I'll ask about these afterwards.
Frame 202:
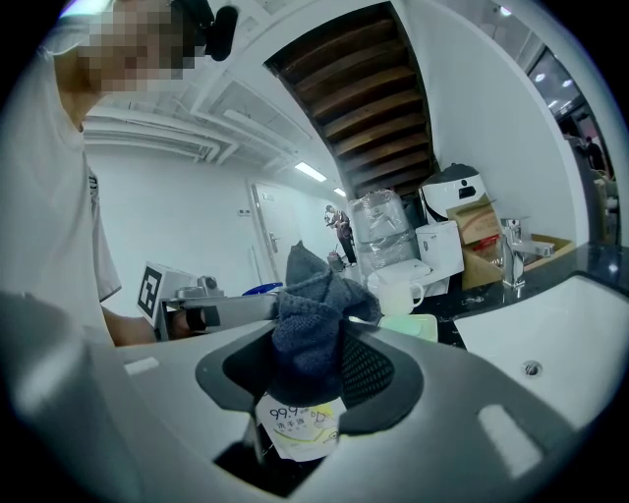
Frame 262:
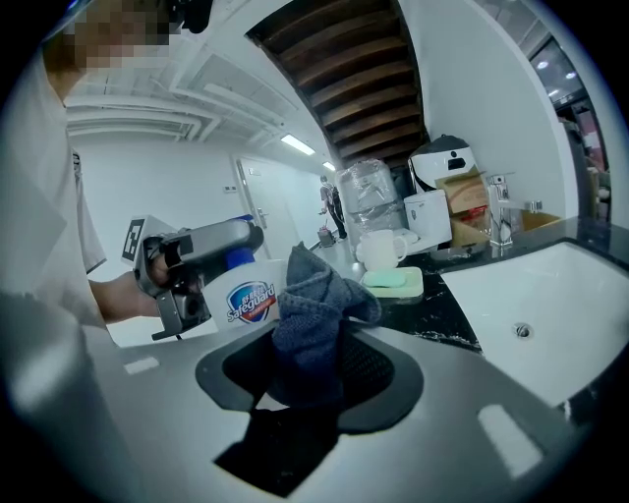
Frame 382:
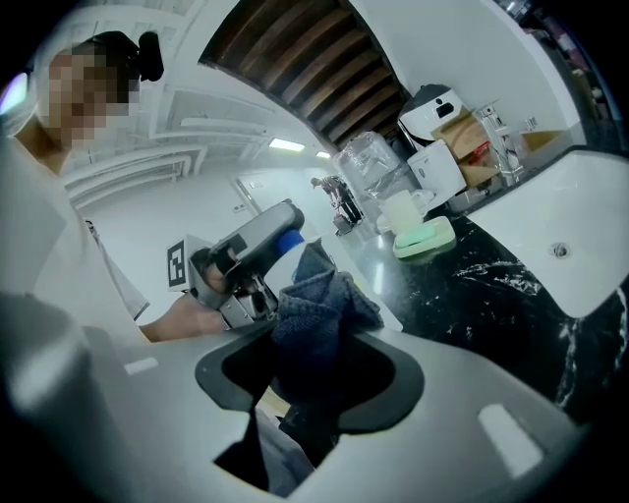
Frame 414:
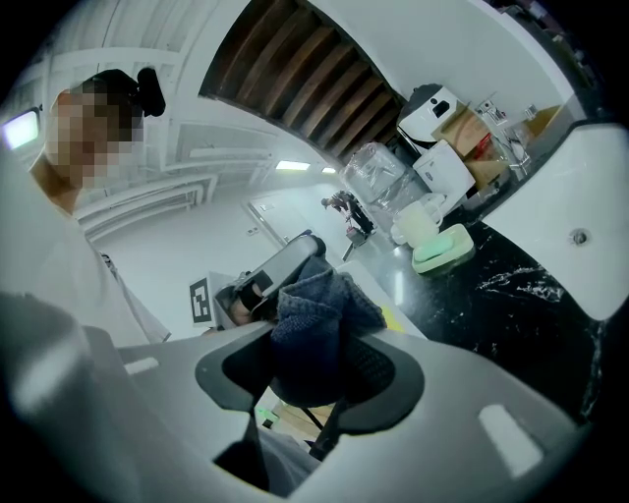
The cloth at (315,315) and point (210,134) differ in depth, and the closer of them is the cloth at (315,315).
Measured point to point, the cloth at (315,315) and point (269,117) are 1.91 m apart.
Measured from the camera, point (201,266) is 1.44 m away.
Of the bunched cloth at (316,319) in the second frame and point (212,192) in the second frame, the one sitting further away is point (212,192) in the second frame.
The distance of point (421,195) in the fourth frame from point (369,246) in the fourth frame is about 2.28 m.
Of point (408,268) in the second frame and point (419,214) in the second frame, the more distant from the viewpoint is point (419,214) in the second frame.
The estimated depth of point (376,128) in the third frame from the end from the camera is 1.51 m.
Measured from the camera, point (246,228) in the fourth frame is 2.05 m away.
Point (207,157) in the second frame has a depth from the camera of 1.54 m.
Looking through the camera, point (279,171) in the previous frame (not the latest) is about 2.94 m away.
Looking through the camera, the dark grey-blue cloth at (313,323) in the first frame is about 0.08 m away.
